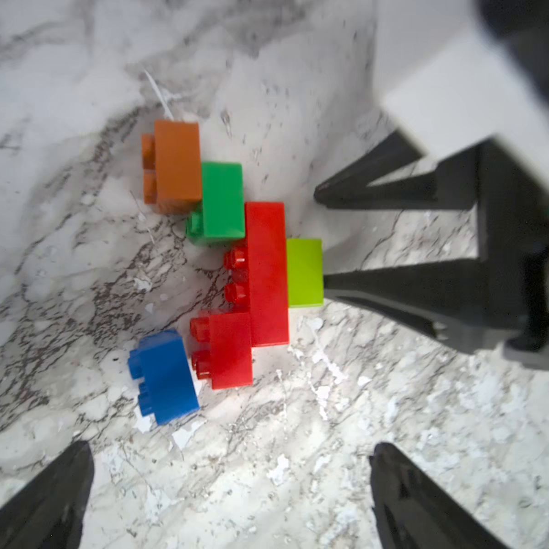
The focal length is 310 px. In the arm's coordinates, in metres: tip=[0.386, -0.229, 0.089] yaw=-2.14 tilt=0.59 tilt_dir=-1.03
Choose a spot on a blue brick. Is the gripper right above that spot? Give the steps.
Blue brick: pixel (159, 376)
Spot straight below the gripper: (203, 410)
Offset right in the picture ≈ -0.019 m
Offset up in the picture ≈ 0.015 m
Picture right, in the arm's axes = (cos(yaw), sin(yaw)) = (cos(-2.14), sin(-2.14)) = (-0.539, -0.842)
Picture up, in the arm's axes = (-sin(yaw), cos(yaw)) = (0.842, -0.539)
Move = offset right × picture right + offset up × picture up = -0.019 × (-0.539, -0.842) + 0.015 × (0.842, -0.539) = (0.023, 0.008) m
Target = tip + move = (0.386, -0.229) + (0.023, 0.008) = (0.409, -0.221) m
Distance to move = √(0.023² + 0.008²) = 0.024 m
Lined up (within 0.02 m)? 0.024 ≥ 0.02, so no
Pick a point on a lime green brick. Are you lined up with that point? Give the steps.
Lime green brick: pixel (297, 250)
Spot straight below the gripper: (203, 410)
Offset right in the picture ≈ 0.044 m
Offset up in the picture ≈ 0.066 m
Picture right, in the arm's axes = (cos(yaw), sin(yaw)) = (cos(-2.14), sin(-2.14)) = (-0.539, -0.842)
Picture up, in the arm's axes = (-sin(yaw), cos(yaw)) = (0.842, -0.539)
Move = offset right × picture right + offset up × picture up = 0.044 × (-0.539, -0.842) + 0.066 × (0.842, -0.539) = (0.032, -0.073) m
Target = tip + move = (0.386, -0.229) + (0.032, -0.073) = (0.418, -0.302) m
Distance to move = √(0.032² + (-0.073)²) = 0.080 m
Lined up (within 0.02 m)? 0.080 ≥ 0.02, so no
